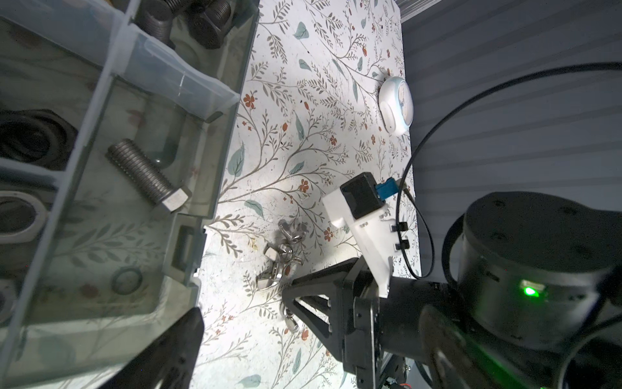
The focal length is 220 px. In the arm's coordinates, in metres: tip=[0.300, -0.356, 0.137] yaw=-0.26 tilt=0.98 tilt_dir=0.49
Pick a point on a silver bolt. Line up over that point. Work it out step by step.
Silver bolt: pixel (144, 175)
Spot straight below the gripper: (196, 277)
Error right in the image ≈ -0.043 m
Error up in the image ≈ 0.068 m
Image right, in the arm's axes = (cos(yaw), sin(yaw)) = (cos(-0.26), sin(-0.26)) = (0.966, -0.257)
Image up, in the arm's axes = (-sin(yaw), cos(yaw)) = (0.257, 0.966)
Move = error right × image right + error up × image up = -0.043 × (0.966, -0.257) + 0.068 × (0.257, 0.966) = (-0.024, 0.077) m
New position = tip + move = (0.300, -0.356) + (-0.024, 0.077) = (0.276, -0.279) m
Length of the move = √((-0.024)² + 0.077²) = 0.081 m
Lined up before the move (within 0.02 m)? 0.081 ≥ 0.02, so no
